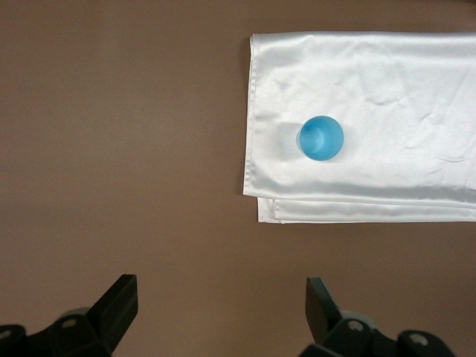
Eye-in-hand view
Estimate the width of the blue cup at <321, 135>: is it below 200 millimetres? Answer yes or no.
Yes
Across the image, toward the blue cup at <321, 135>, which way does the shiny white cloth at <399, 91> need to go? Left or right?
Left
